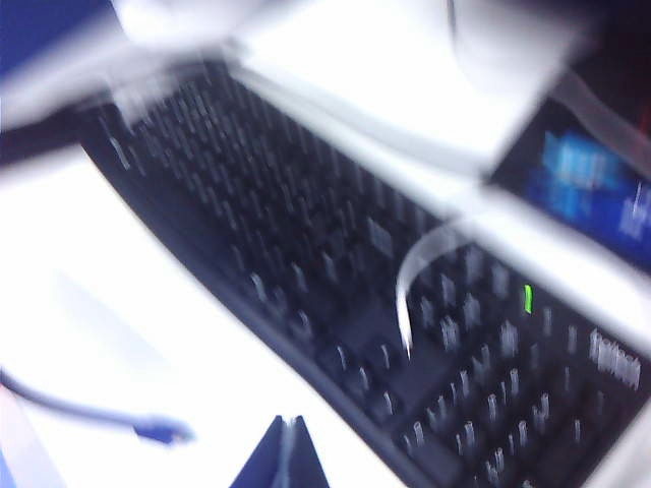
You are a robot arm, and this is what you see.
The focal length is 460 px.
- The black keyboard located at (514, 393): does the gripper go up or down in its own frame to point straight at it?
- Down.
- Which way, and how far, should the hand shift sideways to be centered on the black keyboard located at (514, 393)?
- Right: 11.0 cm.
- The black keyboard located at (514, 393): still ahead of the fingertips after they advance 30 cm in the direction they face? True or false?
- False.
